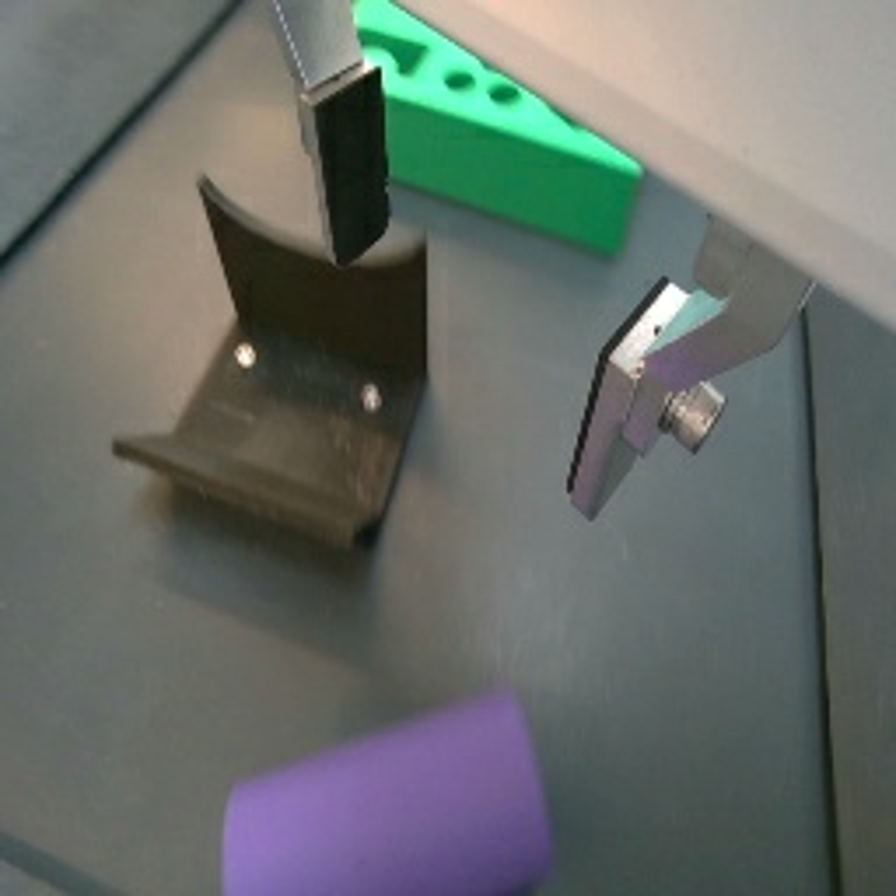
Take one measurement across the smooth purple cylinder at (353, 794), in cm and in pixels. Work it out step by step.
True size ≈ 10.1 cm
Edges: (232, 794), (540, 794)
Apparent size = 540 - 232 = 308 px
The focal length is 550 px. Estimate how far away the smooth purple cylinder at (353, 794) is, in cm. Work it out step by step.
Depth = focal length * true size / apparent size = 550 * 10.1 / 308 = 18.0 cm
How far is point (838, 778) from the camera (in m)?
0.212
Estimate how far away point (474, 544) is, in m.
0.267
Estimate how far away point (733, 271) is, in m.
0.091
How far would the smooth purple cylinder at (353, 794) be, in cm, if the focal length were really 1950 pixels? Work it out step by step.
Depth = focal length * true size / apparent size = 1950 * 10.1 / 308 = 63.9 cm
